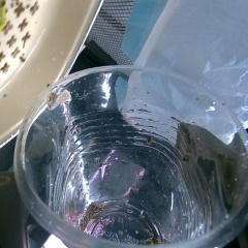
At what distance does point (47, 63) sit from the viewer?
0.487ft

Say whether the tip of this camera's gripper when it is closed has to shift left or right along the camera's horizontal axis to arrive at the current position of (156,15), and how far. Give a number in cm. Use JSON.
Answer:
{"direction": "right", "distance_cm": 3.0}

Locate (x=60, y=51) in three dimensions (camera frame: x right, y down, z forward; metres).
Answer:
(-0.043, -0.048, 0.146)

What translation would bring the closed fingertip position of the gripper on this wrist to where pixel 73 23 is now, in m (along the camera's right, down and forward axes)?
(-0.029, -0.069, 0.024)

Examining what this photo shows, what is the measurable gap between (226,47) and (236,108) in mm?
51

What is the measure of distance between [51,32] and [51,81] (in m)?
0.032

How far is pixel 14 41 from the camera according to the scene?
121 millimetres

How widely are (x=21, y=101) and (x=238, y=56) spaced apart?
0.527 feet

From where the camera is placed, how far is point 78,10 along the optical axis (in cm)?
13.2

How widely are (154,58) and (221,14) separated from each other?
57 millimetres

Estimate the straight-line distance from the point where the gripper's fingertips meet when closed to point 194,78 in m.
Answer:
0.107

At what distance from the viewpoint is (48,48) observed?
14.4 cm

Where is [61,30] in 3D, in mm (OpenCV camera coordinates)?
(-40, -60, 139)

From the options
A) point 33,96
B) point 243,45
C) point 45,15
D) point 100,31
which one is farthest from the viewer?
point 100,31

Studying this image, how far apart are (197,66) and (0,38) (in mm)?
144

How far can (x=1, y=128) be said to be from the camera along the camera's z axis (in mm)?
135

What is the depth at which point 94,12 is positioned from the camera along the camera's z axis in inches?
5.23

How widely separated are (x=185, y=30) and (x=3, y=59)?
0.135 meters

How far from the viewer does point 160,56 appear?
0.636 feet

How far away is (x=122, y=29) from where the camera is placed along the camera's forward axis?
225 millimetres

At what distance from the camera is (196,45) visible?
7.11 inches

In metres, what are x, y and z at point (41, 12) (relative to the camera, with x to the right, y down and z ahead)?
(-0.048, -0.065, 0.126)

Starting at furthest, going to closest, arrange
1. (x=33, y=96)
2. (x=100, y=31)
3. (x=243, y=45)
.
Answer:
(x=100, y=31), (x=243, y=45), (x=33, y=96)

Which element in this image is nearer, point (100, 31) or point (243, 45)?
point (243, 45)

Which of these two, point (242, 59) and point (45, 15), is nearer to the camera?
point (45, 15)

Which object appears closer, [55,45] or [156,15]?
[55,45]
